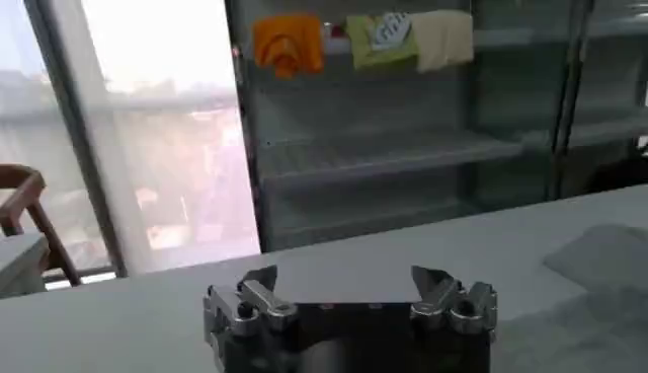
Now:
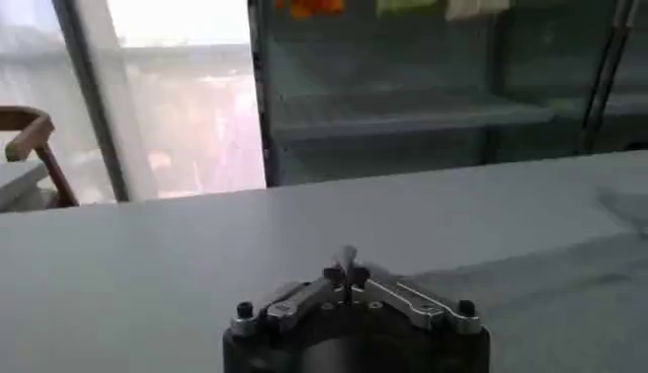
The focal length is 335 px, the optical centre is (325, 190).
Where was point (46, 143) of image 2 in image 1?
[37, 200]
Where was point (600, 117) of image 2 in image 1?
[565, 150]
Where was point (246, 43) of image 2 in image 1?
[232, 88]
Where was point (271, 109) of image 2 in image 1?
[259, 158]
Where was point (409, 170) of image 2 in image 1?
[395, 205]
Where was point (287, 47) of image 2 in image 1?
[271, 96]
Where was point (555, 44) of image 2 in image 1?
[519, 85]
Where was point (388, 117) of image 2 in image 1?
[371, 160]
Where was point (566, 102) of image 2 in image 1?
[534, 138]
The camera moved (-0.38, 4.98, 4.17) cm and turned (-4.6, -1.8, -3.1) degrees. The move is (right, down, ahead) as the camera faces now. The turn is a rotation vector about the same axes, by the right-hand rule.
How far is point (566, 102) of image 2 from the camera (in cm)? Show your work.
In image 1: (534, 138)
Lens distortion: small
Corrected for the turn = (534, 138) rotated by (4.6, 1.8, 3.1) degrees = (556, 121)
Parallax in y = 121 - 102 = 19 px
Pixels from centre = 121 - 190 = -69 px
Depth = (focal length * move down - pixels from centre * move ahead) / parallax = (335 * 4.98 - (-69) * 4.17) / 19 = (1668.3 - (-287.73)) / 19 = 1956.03 / 19 = 102.9 cm
